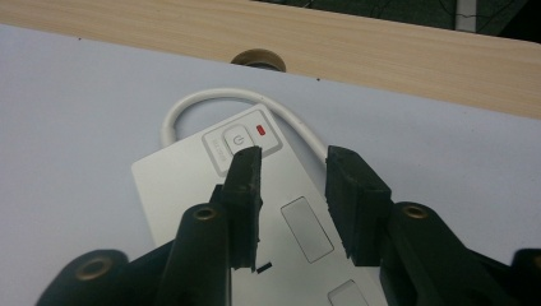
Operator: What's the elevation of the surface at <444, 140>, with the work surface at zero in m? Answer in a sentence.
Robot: The surface at <444, 140> is 0.000 metres above the work surface.
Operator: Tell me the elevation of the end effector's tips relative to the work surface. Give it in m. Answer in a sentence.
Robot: To bring its tips level with the work surface, the hand must descend 0.057 metres.
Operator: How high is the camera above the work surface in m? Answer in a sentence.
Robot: The camera is 0.163 metres above the work surface.
